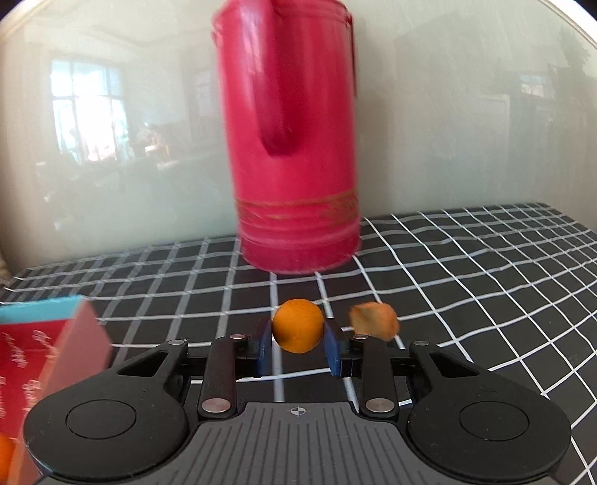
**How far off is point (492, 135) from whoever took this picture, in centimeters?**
37.2 centimeters.

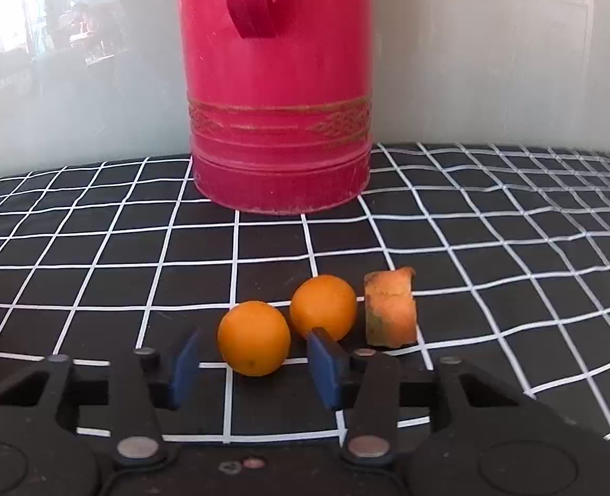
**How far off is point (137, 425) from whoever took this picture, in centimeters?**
5.8 centimeters.

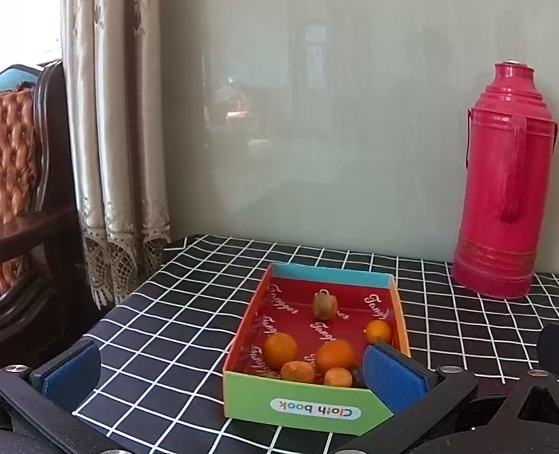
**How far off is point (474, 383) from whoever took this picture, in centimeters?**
8.6 centimeters.

